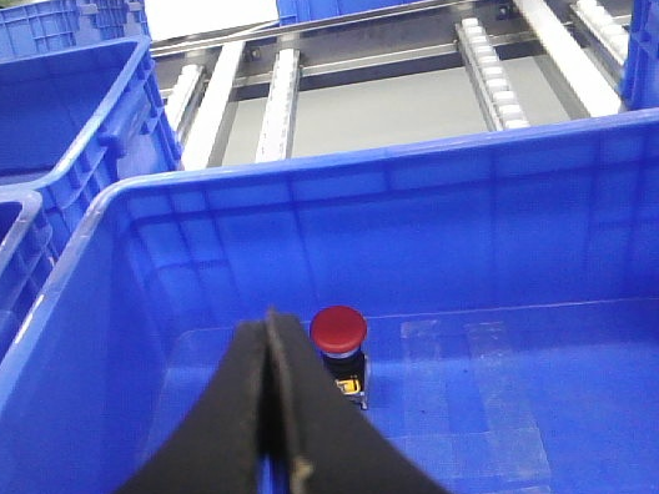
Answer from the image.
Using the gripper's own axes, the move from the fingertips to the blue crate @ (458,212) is 14.0 centimeters to the right, 9.5 centimeters down and 31.4 centimeters forward.
